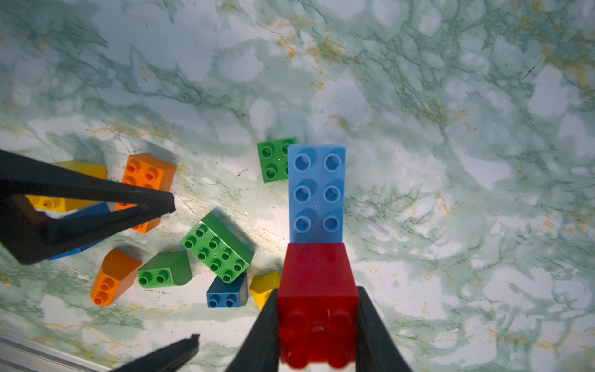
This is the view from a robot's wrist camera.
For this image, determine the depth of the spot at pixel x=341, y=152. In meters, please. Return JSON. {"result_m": 0.113}
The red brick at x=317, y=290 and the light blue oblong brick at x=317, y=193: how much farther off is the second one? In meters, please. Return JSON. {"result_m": 0.035}
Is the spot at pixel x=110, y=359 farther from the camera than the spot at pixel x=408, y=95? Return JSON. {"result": true}
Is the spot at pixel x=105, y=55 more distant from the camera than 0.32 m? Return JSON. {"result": false}
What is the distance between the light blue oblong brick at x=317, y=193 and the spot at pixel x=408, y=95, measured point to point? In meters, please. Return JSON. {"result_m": 0.148}
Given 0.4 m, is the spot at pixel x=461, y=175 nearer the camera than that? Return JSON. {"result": true}
